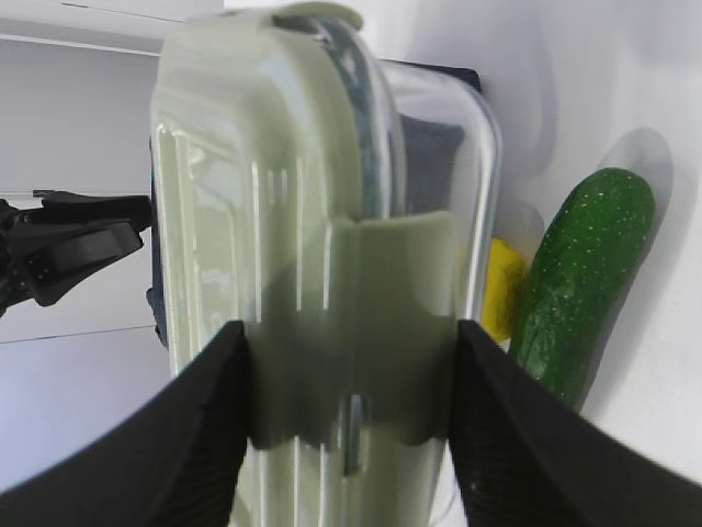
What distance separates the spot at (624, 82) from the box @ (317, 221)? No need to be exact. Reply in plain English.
I'd say 0.24 meters.
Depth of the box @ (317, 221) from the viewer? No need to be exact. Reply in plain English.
Maybe 0.09 meters.
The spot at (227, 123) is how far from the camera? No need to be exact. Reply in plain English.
0.10 meters or so.
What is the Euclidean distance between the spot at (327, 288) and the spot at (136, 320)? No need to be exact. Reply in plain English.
My estimate is 1.53 meters.
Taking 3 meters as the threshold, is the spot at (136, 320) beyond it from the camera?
No
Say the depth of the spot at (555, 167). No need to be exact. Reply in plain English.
It's roughly 0.31 meters from the lens.
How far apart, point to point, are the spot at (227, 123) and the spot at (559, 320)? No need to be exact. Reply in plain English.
Approximately 0.22 meters.
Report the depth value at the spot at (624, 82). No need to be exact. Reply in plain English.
0.27 meters, roughly.
